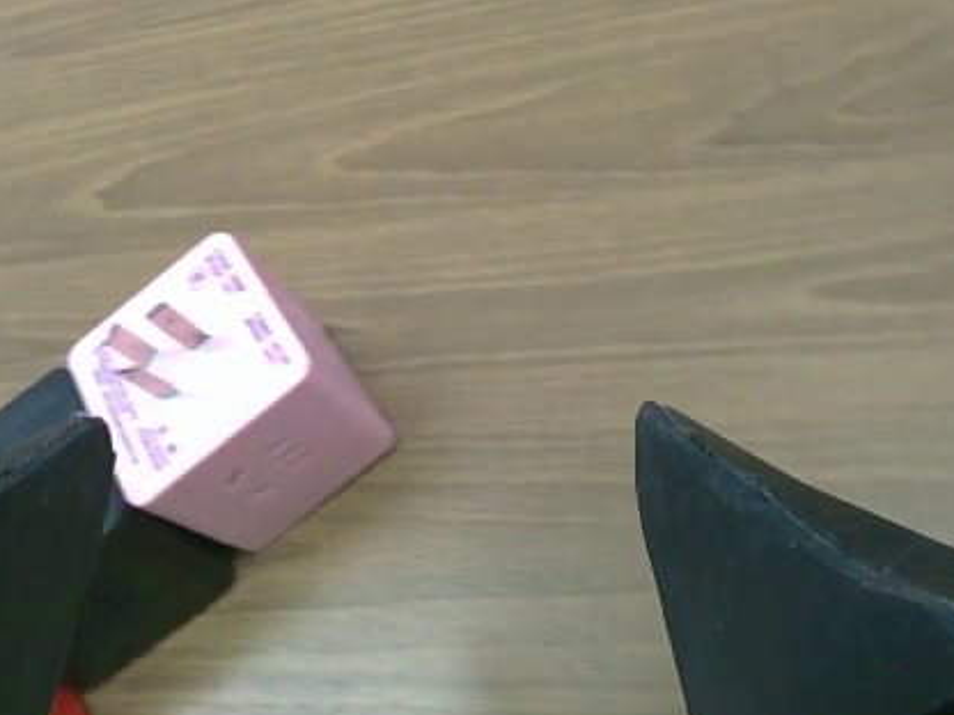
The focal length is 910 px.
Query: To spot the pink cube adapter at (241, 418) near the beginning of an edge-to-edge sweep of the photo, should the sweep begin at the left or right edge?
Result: Left
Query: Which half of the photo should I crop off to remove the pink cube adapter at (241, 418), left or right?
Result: Left
